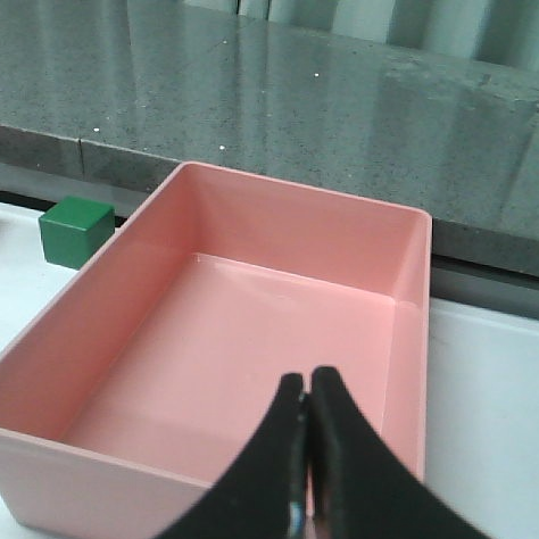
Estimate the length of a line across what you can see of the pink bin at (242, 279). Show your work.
Physical size ≈ 25.2 cm
Edge pixels: (5, 349), (426, 361)
Size in pixels = √((426 - 5)² + (361 - 349)²) = 421 px
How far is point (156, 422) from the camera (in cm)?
40.6
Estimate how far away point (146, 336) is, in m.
0.474
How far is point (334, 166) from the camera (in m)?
0.588
